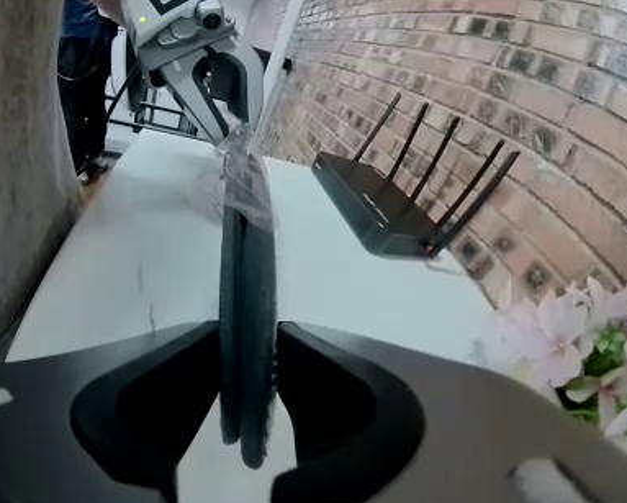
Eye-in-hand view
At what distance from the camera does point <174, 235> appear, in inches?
approx. 8.7 inches
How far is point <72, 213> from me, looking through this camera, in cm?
approx. 16.8 centimetres
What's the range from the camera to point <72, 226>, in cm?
approx. 16.8 centimetres
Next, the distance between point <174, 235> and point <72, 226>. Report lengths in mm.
approx. 107 millimetres
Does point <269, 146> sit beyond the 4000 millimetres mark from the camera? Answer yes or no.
no
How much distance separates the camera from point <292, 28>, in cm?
approx. 108.8 centimetres
